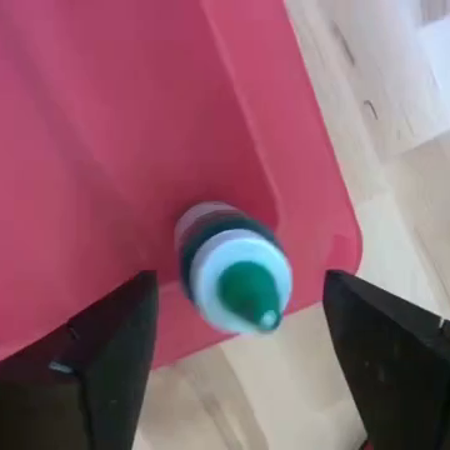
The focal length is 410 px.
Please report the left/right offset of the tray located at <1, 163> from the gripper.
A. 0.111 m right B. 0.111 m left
B.
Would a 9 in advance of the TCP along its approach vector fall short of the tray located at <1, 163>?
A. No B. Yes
A.
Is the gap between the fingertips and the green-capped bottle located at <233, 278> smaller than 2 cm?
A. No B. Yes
B.
